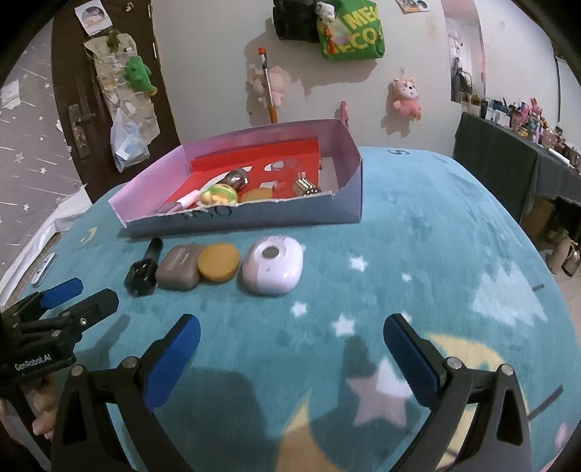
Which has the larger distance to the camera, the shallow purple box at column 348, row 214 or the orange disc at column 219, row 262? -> The shallow purple box, by depth.
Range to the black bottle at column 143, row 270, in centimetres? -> I'd say 18 cm.
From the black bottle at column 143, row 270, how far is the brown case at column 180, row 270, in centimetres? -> It's about 5 cm.
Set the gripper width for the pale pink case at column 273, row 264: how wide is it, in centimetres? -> 5 cm
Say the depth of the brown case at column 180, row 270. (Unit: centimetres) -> That's 18 cm.
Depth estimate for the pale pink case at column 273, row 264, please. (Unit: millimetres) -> It's 160 mm away.
